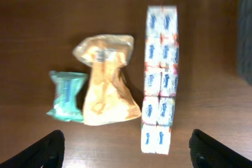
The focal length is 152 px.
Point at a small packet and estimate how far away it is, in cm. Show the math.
Location: (68, 95)
Opposite edges: (65, 121), (69, 72)
Apparent span = √((69 - 65)² + (121 - 72)²) = 49 px
True span ≈ 11.5 cm
Distance = focal length · true span / apparent span = 152 · 11.5 / 49 = 35.7 cm
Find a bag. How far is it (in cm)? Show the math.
Location: (107, 84)
Opposite edges: (101, 35), (113, 122)
Apparent span = √((113 - 101)² + (122 - 35)²) = 88 px
True span ≈ 20.4 cm
Distance = focal length · true span / apparent span = 152 · 20.4 / 88 = 35.2 cm
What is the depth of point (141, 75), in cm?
35.1
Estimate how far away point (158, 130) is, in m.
0.28
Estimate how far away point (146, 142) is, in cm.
28.6
